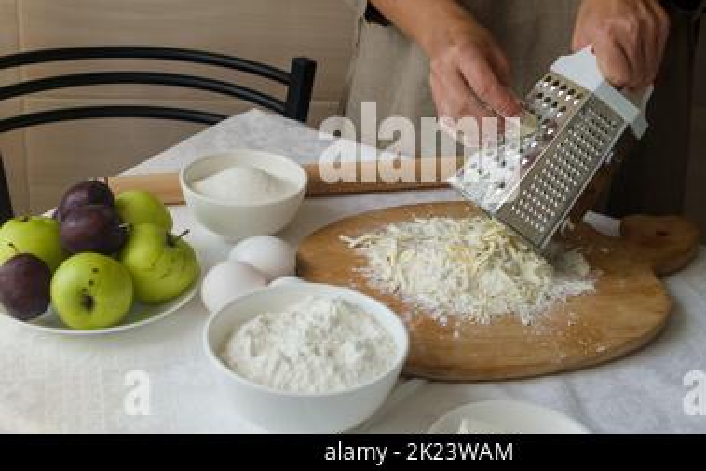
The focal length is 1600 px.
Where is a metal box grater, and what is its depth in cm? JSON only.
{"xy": [556, 151], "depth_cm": 145.5}
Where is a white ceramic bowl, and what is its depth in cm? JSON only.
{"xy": [300, 403], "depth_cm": 120.5}
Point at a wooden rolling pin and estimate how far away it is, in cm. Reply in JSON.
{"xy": [315, 183], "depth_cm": 163.5}
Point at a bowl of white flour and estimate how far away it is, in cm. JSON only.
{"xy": [306, 356], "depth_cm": 123.8}
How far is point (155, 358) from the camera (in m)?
1.317
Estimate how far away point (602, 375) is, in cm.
135.3
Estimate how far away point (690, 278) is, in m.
1.522
